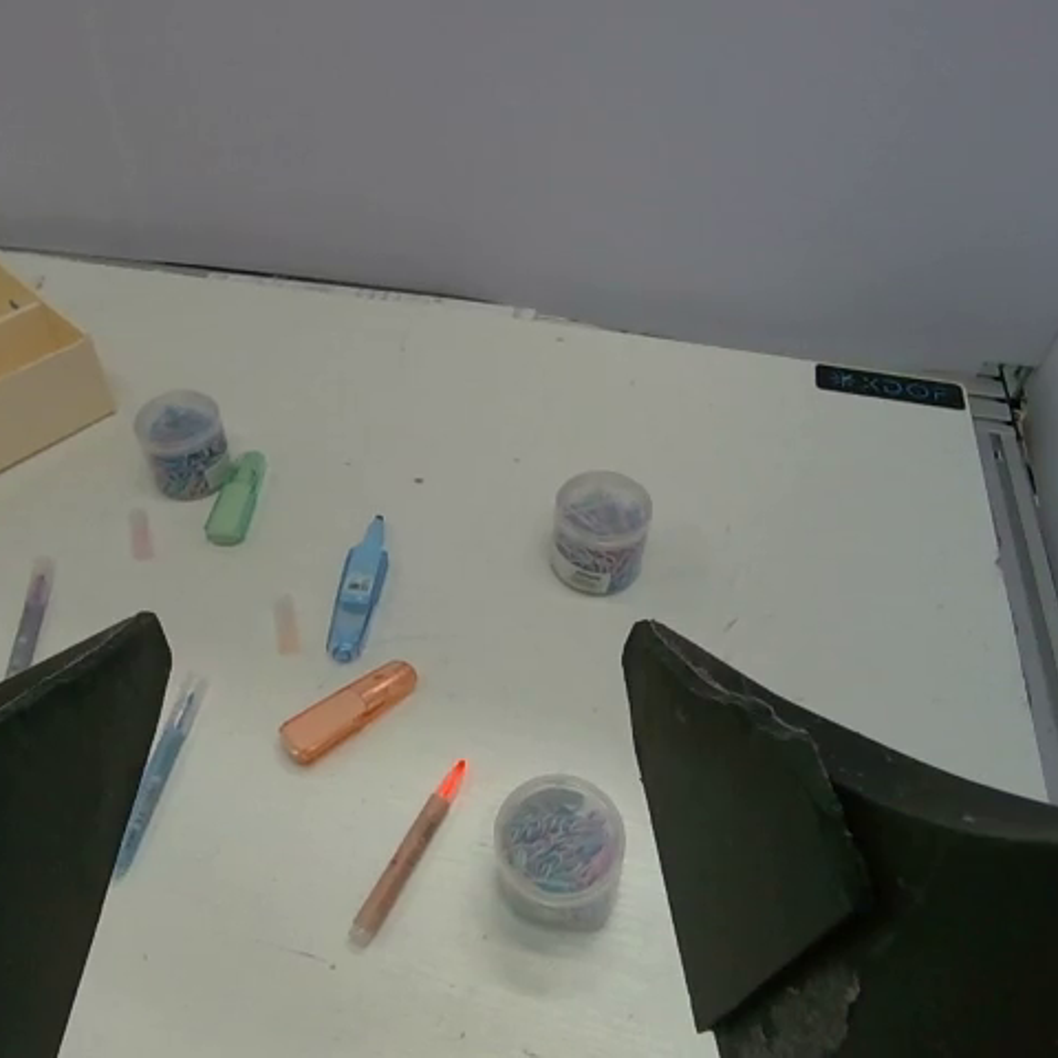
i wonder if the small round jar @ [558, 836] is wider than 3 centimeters yep
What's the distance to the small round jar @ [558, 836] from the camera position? 39.0 centimeters
